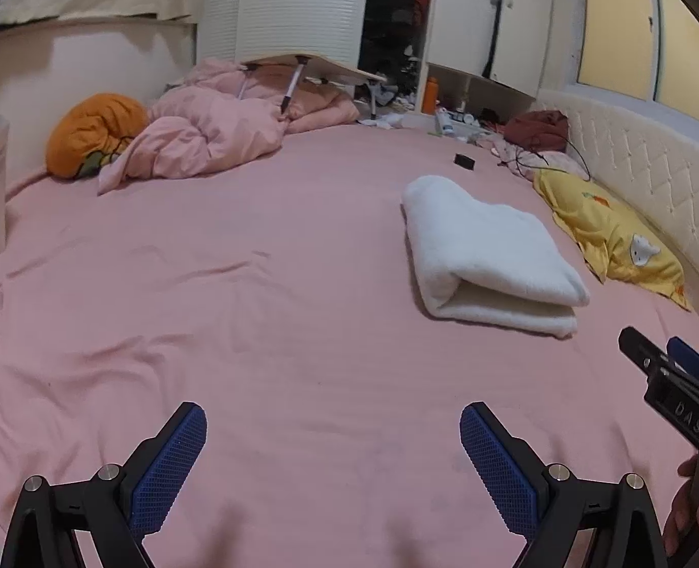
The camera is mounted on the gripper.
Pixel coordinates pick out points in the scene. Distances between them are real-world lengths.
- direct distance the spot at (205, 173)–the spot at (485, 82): 163.1 centimetres
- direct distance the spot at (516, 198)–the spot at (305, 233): 64.7 centimetres
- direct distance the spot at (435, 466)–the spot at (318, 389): 11.1 centimetres
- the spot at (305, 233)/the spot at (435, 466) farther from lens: the spot at (305, 233)
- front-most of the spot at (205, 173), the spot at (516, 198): the spot at (205, 173)
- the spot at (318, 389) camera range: 24.3 centimetres
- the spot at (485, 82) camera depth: 140.3 centimetres
